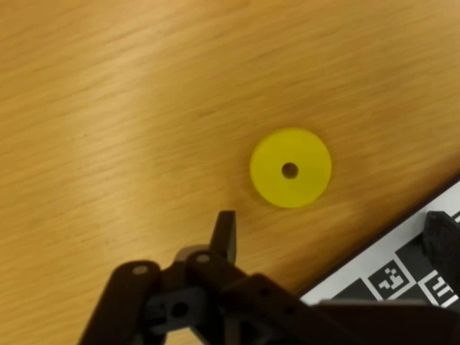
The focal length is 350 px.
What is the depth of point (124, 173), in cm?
16.7
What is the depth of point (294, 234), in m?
0.175
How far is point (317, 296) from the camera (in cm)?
16.5
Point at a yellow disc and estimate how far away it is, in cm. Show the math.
Position in the image: (290, 158)
Edges: (250, 167), (330, 167)
Span in the image = 330 - 250 = 80 px
Physical span ≈ 3.6 cm
Depth = focal length * physical span / span in the image = 350 * 3.6 / 80 = 15.8 cm
